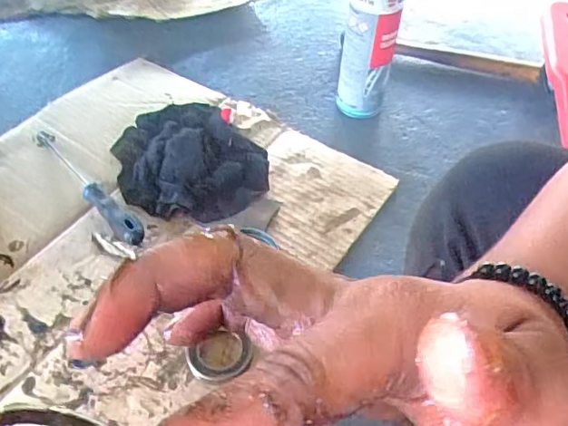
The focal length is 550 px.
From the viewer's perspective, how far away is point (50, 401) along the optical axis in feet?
1.604

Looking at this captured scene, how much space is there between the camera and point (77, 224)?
24.20 inches

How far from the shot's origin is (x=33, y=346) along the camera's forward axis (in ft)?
1.719

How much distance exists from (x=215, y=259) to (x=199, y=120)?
1.858 feet

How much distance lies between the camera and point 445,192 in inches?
16.40

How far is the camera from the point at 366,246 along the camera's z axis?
62.0 centimetres

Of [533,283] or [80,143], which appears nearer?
[533,283]

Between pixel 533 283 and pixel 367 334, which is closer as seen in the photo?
pixel 367 334

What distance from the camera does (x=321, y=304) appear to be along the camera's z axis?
164 millimetres

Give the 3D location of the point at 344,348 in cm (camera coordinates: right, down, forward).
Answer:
(1.6, 3.5, 14.1)

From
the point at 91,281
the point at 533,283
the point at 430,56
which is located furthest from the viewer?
the point at 430,56

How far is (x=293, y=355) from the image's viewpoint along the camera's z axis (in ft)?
0.452

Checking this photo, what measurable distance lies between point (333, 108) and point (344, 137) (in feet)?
0.190

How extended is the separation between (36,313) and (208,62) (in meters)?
0.449

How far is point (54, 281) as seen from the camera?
22.41 inches

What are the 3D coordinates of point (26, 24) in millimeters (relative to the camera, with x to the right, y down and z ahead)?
(-410, -302, 874)

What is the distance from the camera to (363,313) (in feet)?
0.499

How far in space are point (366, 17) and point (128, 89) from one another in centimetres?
33.6

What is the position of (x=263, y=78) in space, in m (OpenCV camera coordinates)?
(-0.030, -0.200, 0.814)

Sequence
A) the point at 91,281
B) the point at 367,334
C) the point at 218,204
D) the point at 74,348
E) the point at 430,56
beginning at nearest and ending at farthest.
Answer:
the point at 367,334 → the point at 74,348 → the point at 91,281 → the point at 218,204 → the point at 430,56

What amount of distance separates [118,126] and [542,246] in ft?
1.885

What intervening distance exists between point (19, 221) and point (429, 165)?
1.636ft

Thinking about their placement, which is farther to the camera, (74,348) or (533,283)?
(74,348)
